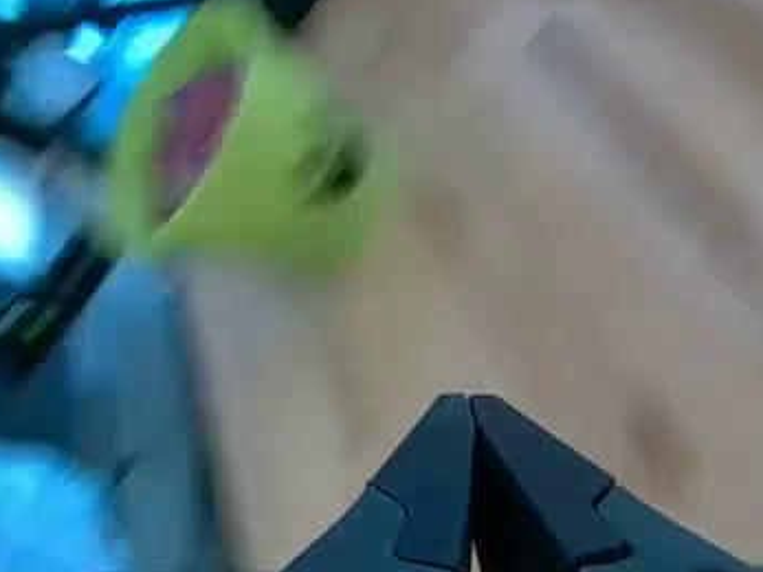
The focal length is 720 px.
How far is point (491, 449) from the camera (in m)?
0.085
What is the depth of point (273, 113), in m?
0.377
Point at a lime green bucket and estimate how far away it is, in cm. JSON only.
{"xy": [282, 203], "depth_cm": 39.5}
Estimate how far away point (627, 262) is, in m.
0.307
